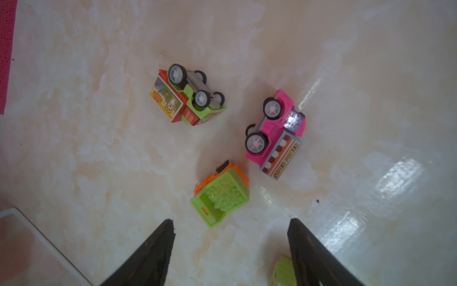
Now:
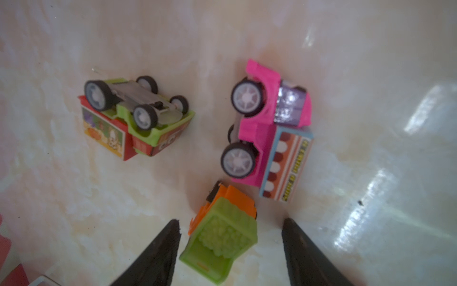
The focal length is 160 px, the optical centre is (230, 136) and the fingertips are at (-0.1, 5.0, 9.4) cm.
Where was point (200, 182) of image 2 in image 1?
[211, 158]
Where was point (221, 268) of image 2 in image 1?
[217, 216]
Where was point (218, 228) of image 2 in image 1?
[225, 187]
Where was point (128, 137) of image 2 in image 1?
[183, 107]
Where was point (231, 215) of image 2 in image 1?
[237, 180]
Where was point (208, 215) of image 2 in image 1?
[221, 175]
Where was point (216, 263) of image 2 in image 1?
[214, 212]
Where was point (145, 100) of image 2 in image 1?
[202, 88]
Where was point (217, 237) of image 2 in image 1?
[222, 193]
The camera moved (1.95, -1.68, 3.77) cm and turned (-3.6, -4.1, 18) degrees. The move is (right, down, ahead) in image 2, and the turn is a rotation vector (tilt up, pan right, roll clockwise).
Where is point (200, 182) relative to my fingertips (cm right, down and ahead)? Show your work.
Same point in image 1: (211, 158)
Lens distortion: small
Corrected for the turn = (211, 158) rotated by (3.6, 4.1, -18) degrees = (229, 151)
Disparity in y = 151 − 182 = -31 px
Pixels from centre = 151 − 136 = 15 px
Depth = (focal length × move down − pixels from centre × move ahead) ÷ disparity = (160 × (-1.68) − 15 × 3.77) ÷ (-31) = (-268.8 − 56.55) ÷ (-31) = -325.35 ÷ (-31) = 10.5 cm
Right of the camera = (x − centre x) × depth ÷ focal length = (200 − 230) × 10.5 ÷ 160 = -2.0 cm
Down from the camera = (y − centre y) × depth ÷ focal length = (182 − 136) × 10.5 ÷ 160 = 3.0 cm
Offset = (right, down, depth) − fingertips = (-2.0, 3.0, 10.5) − (-0.1, 5.0, 9.4) = (-1.9, -2.0, 1.1) cm
If I closed now, would that point be between the fingertips? no
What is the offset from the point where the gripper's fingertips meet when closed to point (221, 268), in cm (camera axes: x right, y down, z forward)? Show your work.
Same point in image 1: (217, 216)
Lens distortion: small
Corrected for the turn = (217, 216) rotated by (3.6, 4.1, -18) degrees = (252, 202)
Disparity in y = 202 − 268 = -66 px
Pixels from centre = 202 − 136 = 66 px
Depth = (focal length × move down − pixels from centre × move ahead) ÷ disparity = (160 × (-1.68) − 66 × 3.77) ÷ (-66) = (-268.8 − 248.82) ÷ (-66) = -517.62 ÷ (-66) = 7.8 cm
Right of the camera ≈ -0.5 cm
Down from the camera ≈ 6.1 cm
Offset = (right, down, depth) − fingertips = (-0.5, 6.1, 7.8) − (-0.1, 5.0, 9.4) = (-0.4, 1.1, -1.6) cm
If I closed now, would that point be between the fingertips? yes
